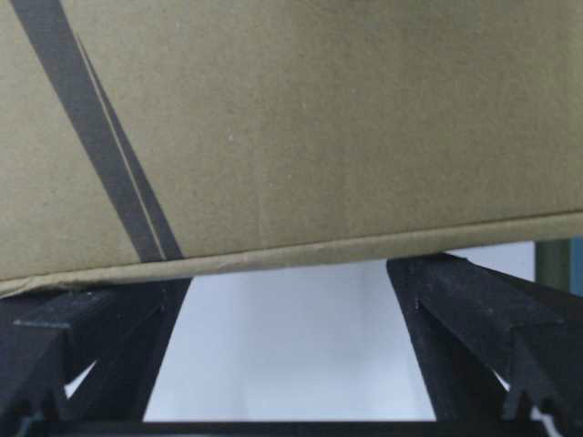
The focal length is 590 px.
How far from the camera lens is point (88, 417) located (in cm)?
11.4

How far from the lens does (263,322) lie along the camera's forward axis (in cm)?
27.3

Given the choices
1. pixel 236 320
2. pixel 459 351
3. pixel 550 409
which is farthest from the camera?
pixel 236 320

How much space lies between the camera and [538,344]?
80 mm

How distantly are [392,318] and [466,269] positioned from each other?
0.17 metres

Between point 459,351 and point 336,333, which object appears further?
point 336,333

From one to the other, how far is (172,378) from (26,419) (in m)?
0.19

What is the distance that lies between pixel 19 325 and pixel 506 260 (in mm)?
252

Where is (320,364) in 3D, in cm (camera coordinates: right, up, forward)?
(1.5, -6.5, 28.1)

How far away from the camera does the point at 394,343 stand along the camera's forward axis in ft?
0.94

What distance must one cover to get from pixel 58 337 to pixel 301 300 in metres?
0.20

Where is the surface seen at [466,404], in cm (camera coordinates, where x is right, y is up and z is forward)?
(3.5, -3.5, 11.5)

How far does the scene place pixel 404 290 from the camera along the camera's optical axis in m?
0.14

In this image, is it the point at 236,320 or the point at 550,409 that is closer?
the point at 550,409

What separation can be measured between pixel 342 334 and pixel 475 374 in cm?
16.3

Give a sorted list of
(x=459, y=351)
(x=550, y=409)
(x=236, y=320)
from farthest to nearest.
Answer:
(x=236, y=320) > (x=459, y=351) > (x=550, y=409)

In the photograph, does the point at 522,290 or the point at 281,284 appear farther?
the point at 281,284

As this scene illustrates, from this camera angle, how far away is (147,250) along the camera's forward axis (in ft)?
0.34

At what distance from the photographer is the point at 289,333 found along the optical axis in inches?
10.86

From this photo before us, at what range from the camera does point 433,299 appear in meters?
0.12

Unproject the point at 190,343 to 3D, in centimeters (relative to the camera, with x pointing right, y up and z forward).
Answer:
(-4.4, -5.3, 26.7)

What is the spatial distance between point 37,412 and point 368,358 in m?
0.22

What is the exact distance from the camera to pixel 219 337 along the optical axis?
26.9cm
